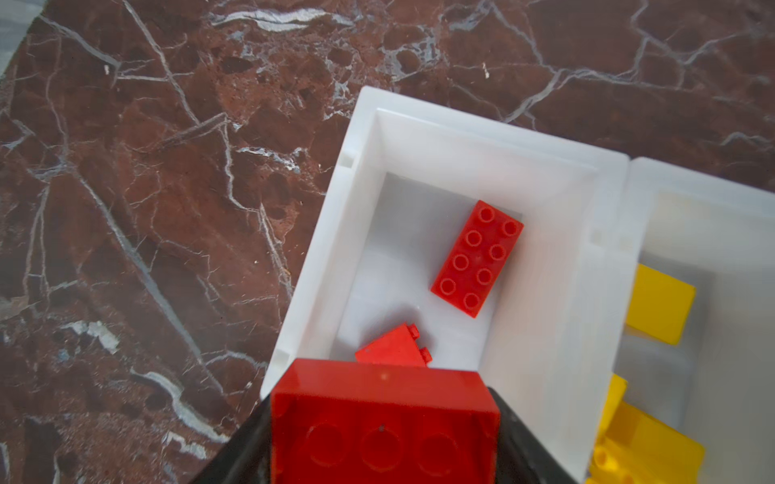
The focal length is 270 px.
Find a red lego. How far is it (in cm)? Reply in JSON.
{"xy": [491, 232], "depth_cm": 17.2}
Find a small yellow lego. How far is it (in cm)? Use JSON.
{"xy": [663, 296], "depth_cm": 14.6}
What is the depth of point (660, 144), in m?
0.187
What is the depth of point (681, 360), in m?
0.170
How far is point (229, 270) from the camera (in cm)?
21.0
